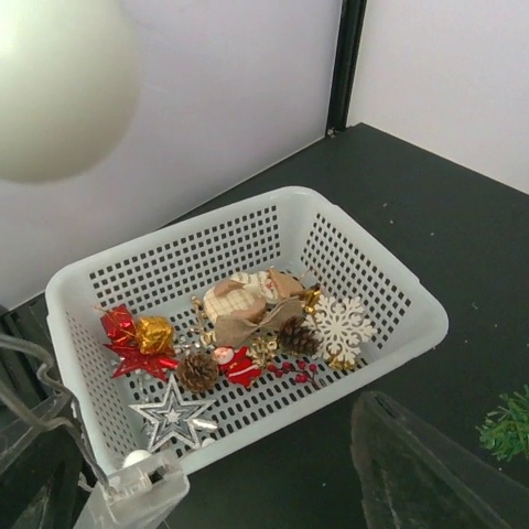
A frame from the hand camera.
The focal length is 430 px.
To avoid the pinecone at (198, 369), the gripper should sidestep right.
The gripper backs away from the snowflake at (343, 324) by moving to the left.
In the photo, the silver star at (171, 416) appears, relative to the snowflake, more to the left.
